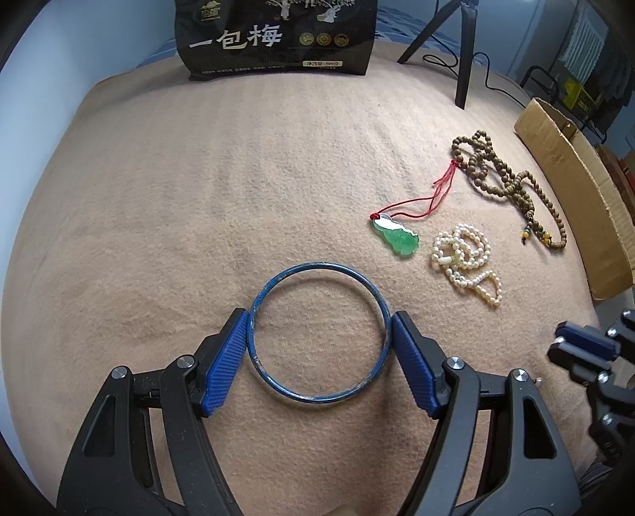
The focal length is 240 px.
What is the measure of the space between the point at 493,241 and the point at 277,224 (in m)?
0.15

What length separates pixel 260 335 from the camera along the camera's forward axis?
11.3 centimetres

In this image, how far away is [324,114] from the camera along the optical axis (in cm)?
19.1

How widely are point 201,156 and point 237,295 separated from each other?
0.377ft

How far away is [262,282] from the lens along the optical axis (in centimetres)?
12.5

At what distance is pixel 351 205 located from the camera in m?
0.15

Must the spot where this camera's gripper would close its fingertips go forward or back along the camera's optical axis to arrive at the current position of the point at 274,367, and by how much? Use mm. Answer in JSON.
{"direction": "back", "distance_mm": 23}

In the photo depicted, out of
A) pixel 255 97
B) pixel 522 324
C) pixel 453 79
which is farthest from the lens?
pixel 453 79

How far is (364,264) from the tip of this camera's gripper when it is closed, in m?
0.04

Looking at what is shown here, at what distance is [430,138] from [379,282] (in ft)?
0.49

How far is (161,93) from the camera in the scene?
21.4 cm

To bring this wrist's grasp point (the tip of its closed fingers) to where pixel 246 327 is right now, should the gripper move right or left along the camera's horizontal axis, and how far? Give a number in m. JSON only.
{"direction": "left", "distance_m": 0.034}

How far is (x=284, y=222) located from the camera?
0.14m

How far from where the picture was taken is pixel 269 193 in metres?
0.15

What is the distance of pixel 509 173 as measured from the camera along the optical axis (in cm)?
17.3

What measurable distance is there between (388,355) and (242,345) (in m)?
0.07

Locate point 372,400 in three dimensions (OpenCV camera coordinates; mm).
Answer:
(27, 74, 102)

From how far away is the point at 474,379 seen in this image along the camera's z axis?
61mm

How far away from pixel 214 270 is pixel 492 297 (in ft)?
0.56

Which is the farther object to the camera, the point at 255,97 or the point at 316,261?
the point at 255,97

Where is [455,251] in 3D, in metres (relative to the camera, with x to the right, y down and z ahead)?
(0.083, 0.000, 0.131)

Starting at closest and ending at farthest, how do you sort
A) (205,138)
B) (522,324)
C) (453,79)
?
(522,324) < (205,138) < (453,79)

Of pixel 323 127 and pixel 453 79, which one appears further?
pixel 453 79

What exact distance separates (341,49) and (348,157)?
0.551ft

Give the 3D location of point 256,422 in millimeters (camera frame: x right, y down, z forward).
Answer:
(-30, 84, 95)

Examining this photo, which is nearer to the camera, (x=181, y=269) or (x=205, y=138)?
(x=181, y=269)

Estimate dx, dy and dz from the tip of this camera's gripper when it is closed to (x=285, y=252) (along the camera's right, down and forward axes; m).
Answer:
(-0.017, -0.034, 0.002)
